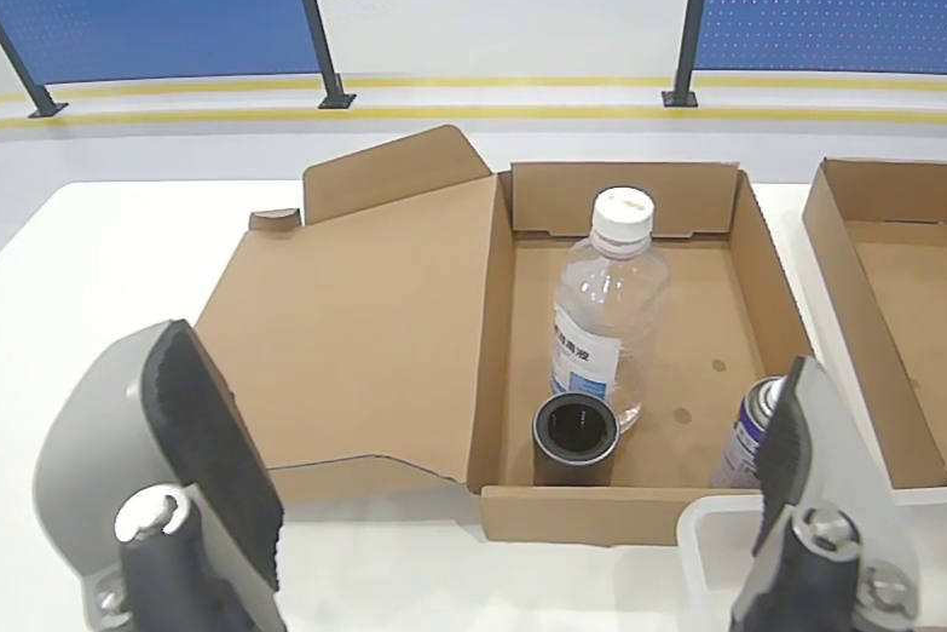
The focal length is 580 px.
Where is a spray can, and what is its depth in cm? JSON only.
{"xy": [735, 470], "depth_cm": 34.1}
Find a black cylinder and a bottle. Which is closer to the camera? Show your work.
Black cylinder: at (575, 435), depth: about 35.1 cm
Bottle: at (612, 288), depth: about 31.1 cm
Compare the depths: 31.1 < 35.1
Answer: bottle
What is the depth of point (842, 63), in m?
2.211
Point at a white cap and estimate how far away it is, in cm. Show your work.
Pixel: (623, 212)
Edges: (622, 188), (622, 257)
Apparent size = 257 - 188 = 69 px
Physical size: about 3.5 cm
Depth = focal length * physical size / apparent size = 580 * 3.5 / 69 = 29.4 cm
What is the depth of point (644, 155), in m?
2.074
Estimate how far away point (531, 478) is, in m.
0.391
